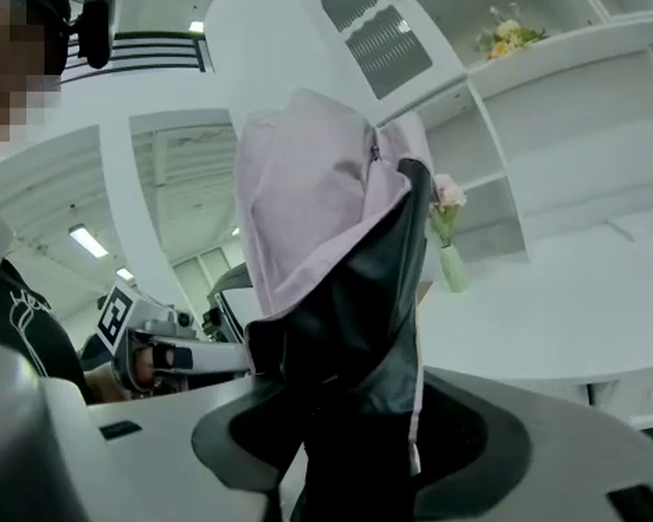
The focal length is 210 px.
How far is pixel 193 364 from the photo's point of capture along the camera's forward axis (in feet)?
0.533

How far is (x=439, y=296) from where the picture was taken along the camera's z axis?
0.535 m

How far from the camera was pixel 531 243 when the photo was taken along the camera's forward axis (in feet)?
1.324

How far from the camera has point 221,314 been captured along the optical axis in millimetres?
855

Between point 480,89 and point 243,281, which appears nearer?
point 480,89

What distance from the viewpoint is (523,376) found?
0.200 metres

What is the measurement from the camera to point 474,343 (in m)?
0.314

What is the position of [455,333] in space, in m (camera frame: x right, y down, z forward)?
(0.260, 0.152, 0.368)

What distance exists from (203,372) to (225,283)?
2.413ft

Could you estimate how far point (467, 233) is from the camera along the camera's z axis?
708 mm

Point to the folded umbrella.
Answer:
(327, 253)

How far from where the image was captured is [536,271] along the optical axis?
375 mm

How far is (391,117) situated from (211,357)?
680 millimetres

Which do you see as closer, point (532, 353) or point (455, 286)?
point (532, 353)

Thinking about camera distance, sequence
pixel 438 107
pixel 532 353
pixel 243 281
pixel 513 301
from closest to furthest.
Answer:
pixel 532 353 < pixel 513 301 < pixel 438 107 < pixel 243 281

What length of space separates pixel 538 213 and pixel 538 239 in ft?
0.342

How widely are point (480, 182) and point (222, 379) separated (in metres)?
0.639

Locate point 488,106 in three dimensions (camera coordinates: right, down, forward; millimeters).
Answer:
(538, -542, 492)
